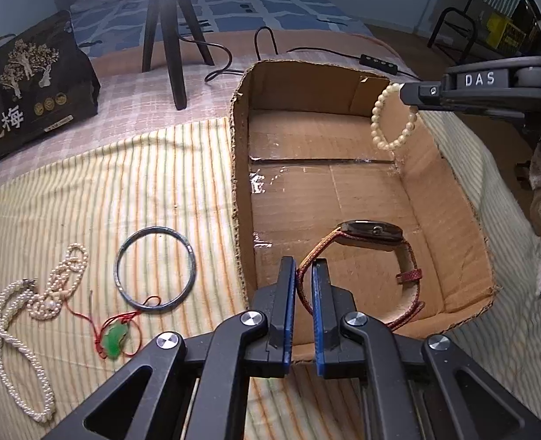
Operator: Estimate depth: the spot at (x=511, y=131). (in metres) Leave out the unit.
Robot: 0.975
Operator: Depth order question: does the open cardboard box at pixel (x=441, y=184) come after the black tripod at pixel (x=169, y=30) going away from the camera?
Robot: No
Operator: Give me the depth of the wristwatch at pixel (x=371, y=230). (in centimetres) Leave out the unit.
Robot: 11.8
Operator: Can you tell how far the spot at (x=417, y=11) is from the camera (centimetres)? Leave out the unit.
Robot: 133.5
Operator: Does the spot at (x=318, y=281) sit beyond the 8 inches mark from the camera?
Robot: No
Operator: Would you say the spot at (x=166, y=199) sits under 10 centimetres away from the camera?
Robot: No
